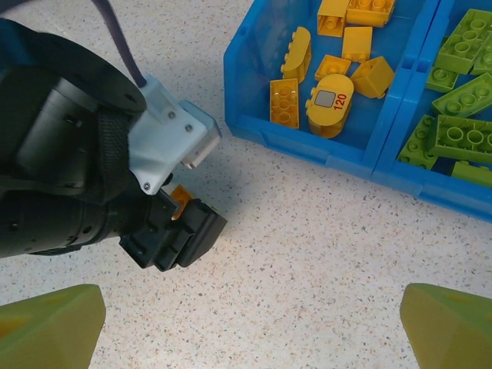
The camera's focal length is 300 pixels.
how far do my fingers have to go to hit the orange bricks at column 330, row 100, each way Approximately 0.085 metres to the right, 0.015 metres up and 0.254 metres forward.
fingertips—the blue tray at column 307, row 142 distance? About 0.213 metres.
